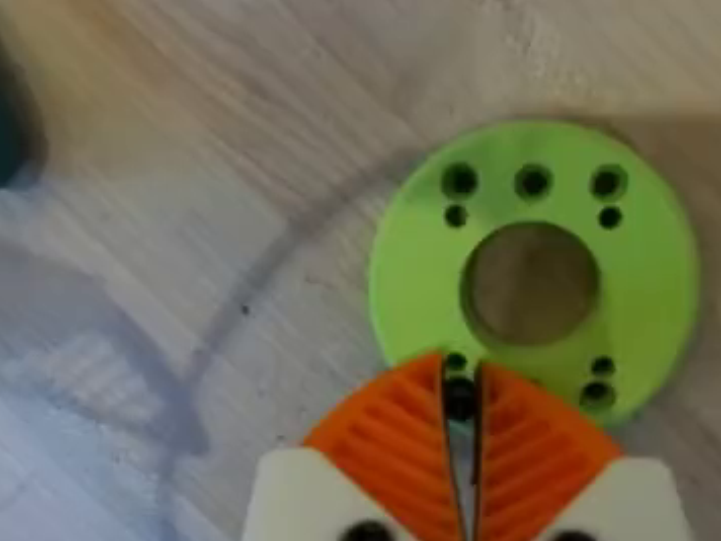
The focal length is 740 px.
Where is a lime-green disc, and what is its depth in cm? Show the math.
Location: (600, 193)
Edge pixels: (384, 216), (698, 304)
Size in pixels = sqrt((698 - 384)^2 + (304 - 216)^2) = 326 px
Actual size: about 8.6 cm
Depth = focal length * actual size / size in pixels = 740 * 8.6 / 326 = 19.5 cm
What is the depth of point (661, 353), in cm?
20.1
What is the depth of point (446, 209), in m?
0.196
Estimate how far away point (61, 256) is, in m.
0.227
